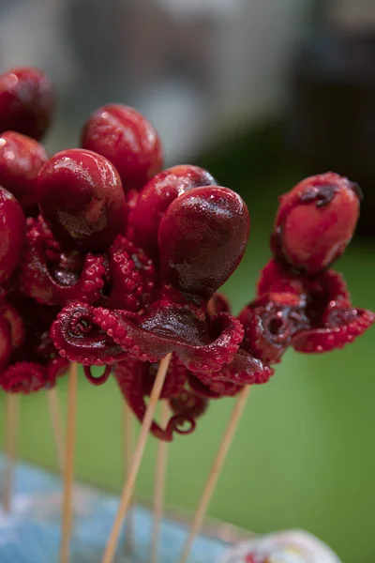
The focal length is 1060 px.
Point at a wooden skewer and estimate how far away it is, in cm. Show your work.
Position in the image: (136, 461)
Opposite edges: (106, 562), (168, 354)
Span in pixels = sqrt((168 - 106)**2 + (562 - 354)**2) = 217 px
Physical span ~ 6.8 cm
Depth = focal length * physical span / span in pixels = 1060 * 6.8 / 217 = 33.2 cm
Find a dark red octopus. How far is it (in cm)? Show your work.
Position in the image: (181, 296)
Opposite edges: (106, 363), (247, 211)
Span in pixels = sqrt((247 - 106)**2 + (363 - 211)**2) = 207 px
Physical span ~ 5.9 cm
Depth = focal length * physical span / span in pixels = 1060 * 5.9 / 207 = 30.2 cm
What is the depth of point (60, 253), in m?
0.326
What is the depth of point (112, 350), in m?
0.304
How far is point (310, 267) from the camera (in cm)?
34.1
